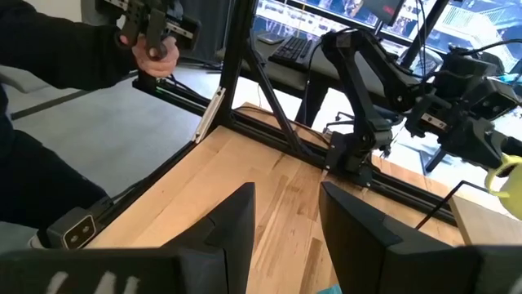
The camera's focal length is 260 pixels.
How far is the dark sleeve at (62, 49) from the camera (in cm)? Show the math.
Physical size: about 12.1 cm
Opposite edges: (53, 85), (71, 21)
Size in the image = sqrt((71 - 53)^2 + (85 - 21)^2) = 66 px
Distance = focal length * physical size / size in the image = 260 * 12.1 / 66 = 47.7 cm
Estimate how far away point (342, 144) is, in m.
0.756
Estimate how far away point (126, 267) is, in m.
0.035
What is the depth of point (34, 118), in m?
1.766
